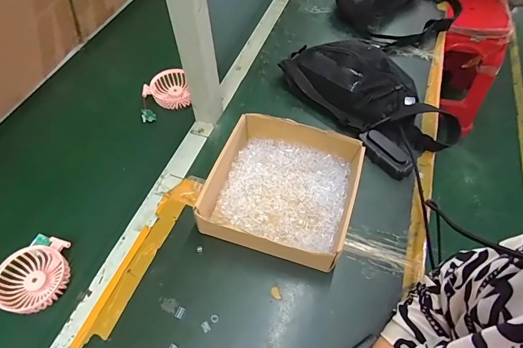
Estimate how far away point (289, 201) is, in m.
0.505
